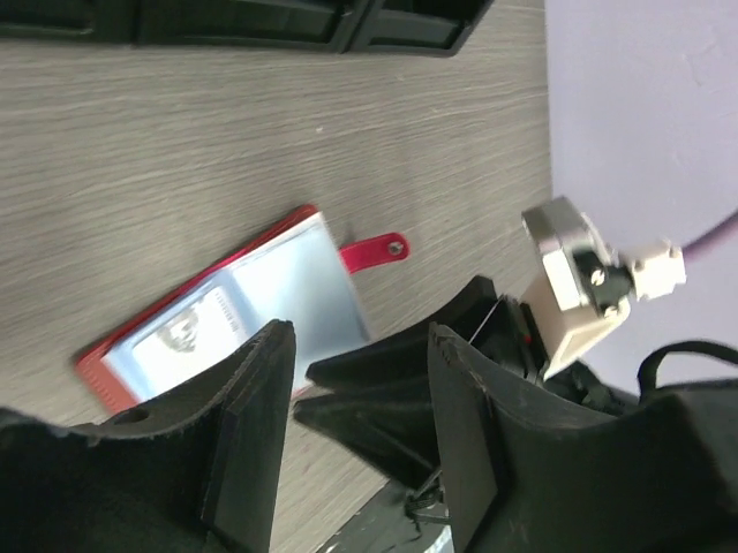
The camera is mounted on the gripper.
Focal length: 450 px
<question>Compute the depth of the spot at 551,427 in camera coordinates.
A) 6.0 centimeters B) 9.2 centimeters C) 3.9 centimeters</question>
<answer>A</answer>
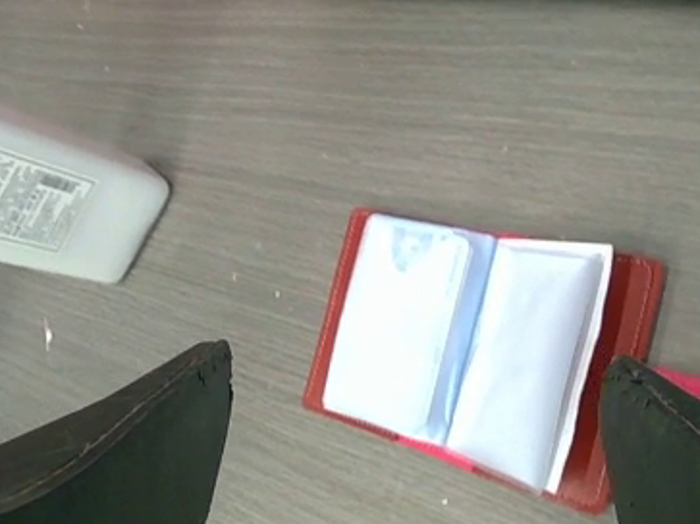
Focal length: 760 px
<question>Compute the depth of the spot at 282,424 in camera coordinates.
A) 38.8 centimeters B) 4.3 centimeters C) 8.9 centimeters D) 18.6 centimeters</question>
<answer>A</answer>
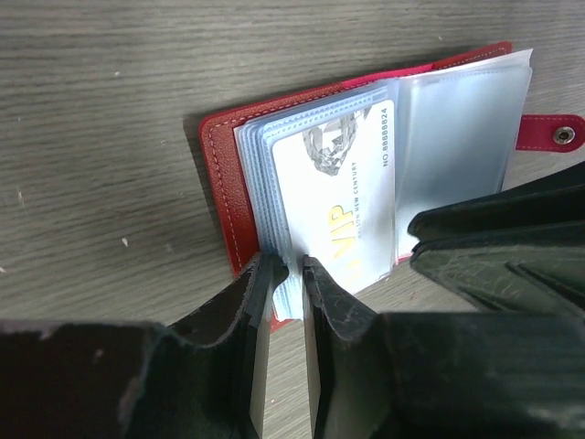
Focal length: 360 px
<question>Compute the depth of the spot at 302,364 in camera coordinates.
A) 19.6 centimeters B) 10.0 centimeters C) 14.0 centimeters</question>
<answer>A</answer>
